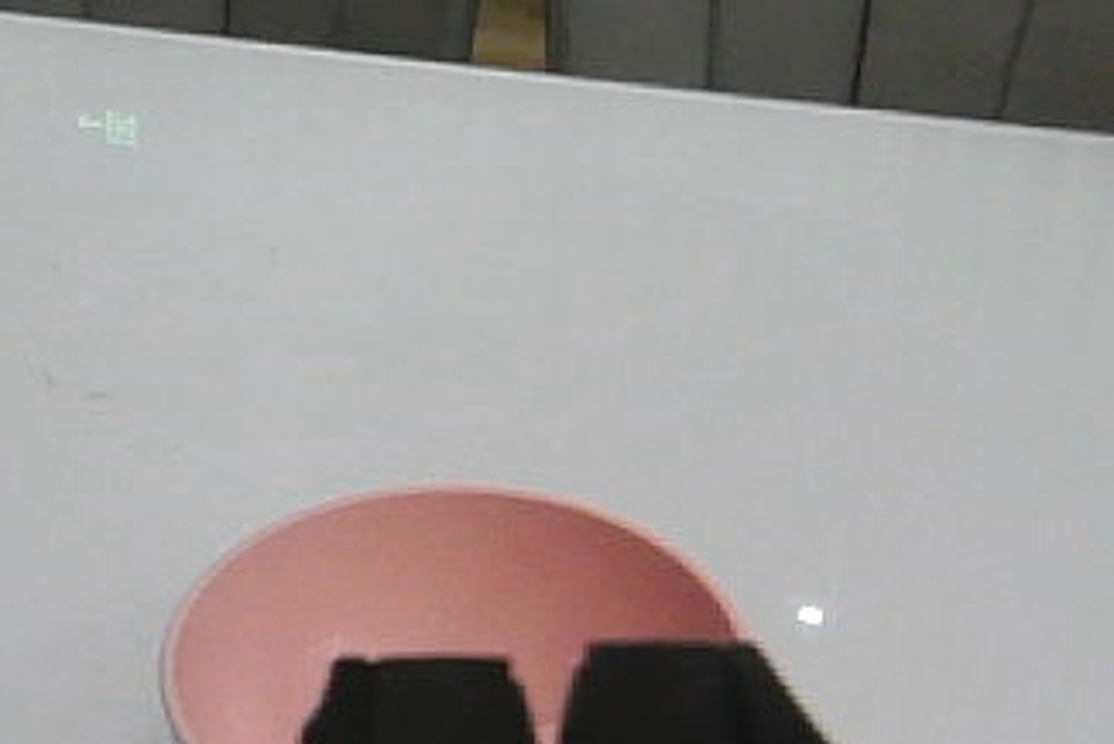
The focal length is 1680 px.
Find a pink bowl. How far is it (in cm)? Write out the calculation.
Location: (423, 570)
Edges: (170, 708), (688, 564)
Size in pixels = √((688 − 170)² + (708 − 564)²) = 538 px
Real size ≈ 13.3 cm
Depth = focal length × real size / size in pixels = 1680 × 13.3 / 538 = 41.5 cm
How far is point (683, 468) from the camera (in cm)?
58.0
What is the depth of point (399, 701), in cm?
10.5
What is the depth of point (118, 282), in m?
0.682
